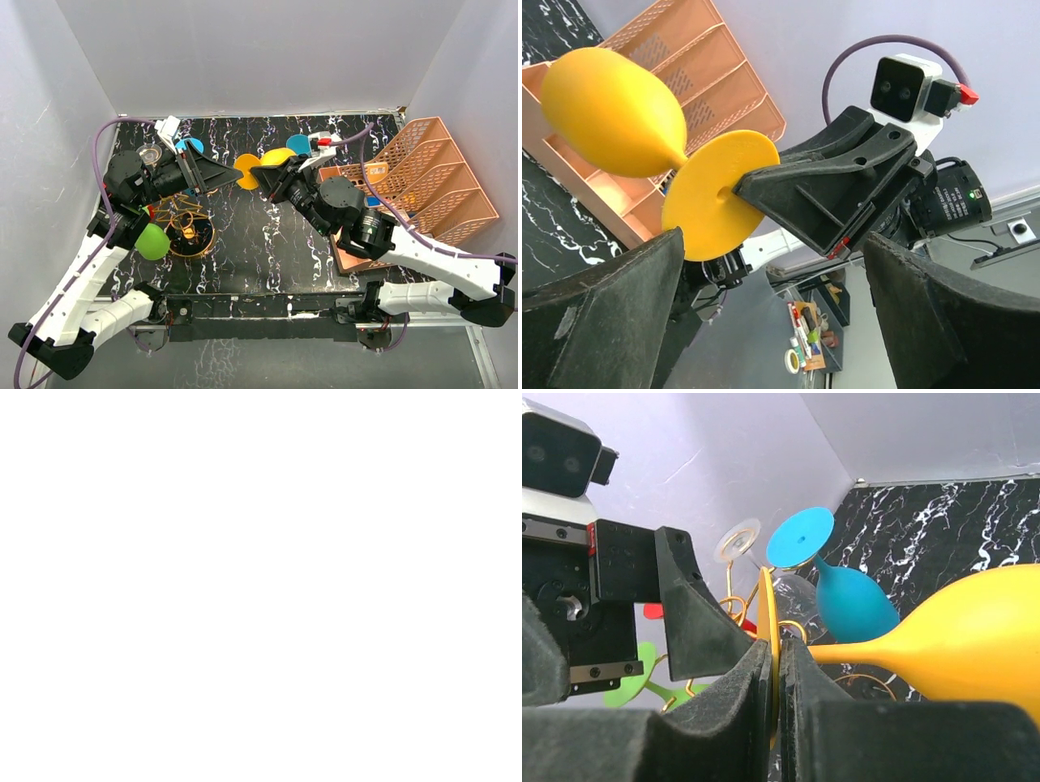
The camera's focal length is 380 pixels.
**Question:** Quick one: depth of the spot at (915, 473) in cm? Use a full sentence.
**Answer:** The camera is separated from the spot at (915, 473) by 81.4 centimetres.

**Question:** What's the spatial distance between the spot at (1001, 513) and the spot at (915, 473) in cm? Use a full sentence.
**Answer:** The vector from the spot at (1001, 513) to the spot at (915, 473) has a length of 24.0 centimetres.

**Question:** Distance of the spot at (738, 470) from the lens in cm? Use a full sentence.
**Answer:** The spot at (738, 470) lies at roughly 77.8 centimetres from the camera.

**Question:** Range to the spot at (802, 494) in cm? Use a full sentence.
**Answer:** The spot at (802, 494) is at a depth of 88.9 centimetres.

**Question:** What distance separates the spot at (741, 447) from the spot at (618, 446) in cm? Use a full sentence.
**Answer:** Measured point to point, the spot at (741, 447) and the spot at (618, 446) are 23.9 centimetres apart.

